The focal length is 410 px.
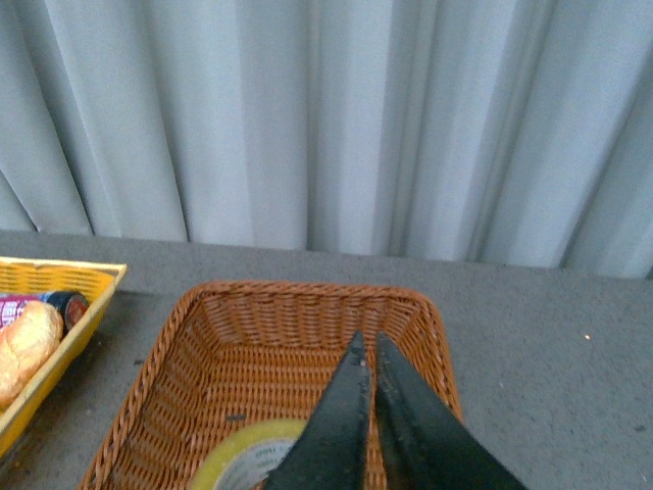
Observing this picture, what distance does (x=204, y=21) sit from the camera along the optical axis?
418mm

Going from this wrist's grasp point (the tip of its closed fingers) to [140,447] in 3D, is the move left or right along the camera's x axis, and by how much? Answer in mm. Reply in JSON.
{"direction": "left", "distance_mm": 139}

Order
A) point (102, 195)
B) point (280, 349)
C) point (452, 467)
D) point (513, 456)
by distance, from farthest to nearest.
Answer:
point (102, 195) → point (280, 349) → point (513, 456) → point (452, 467)

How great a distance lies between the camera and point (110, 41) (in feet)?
1.382

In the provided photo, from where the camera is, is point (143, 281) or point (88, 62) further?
point (143, 281)

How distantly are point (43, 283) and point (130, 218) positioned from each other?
0.508 feet

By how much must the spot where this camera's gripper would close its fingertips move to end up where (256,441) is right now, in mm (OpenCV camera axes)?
(-55, 105, 169)

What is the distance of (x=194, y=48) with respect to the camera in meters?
0.439

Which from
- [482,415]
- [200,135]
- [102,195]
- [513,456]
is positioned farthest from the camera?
[102,195]

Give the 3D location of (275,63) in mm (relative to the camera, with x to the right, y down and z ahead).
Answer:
(-55, -200, 435)

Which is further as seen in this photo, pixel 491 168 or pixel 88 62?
pixel 491 168

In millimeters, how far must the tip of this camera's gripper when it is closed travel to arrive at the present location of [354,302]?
299

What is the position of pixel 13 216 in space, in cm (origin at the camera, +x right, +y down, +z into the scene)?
(-45.7, -4.8, 58.7)

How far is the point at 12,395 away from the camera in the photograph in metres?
0.330

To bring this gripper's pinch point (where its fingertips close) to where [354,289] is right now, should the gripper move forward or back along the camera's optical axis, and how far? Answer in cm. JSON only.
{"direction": "forward", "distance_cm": 29.5}

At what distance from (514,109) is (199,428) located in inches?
18.79

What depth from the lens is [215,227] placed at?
0.573 metres

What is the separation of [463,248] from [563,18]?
0.935ft

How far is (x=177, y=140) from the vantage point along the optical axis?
51.2 centimetres

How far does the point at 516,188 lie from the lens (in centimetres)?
52.8

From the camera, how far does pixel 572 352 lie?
42.5 centimetres

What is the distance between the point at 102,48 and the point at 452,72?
0.376m

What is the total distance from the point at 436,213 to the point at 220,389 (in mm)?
347

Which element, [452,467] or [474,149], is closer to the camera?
[452,467]

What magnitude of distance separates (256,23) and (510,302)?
426mm

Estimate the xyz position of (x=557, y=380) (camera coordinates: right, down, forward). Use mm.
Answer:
(226, 128, 395)

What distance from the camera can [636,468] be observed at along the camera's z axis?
32.4 centimetres
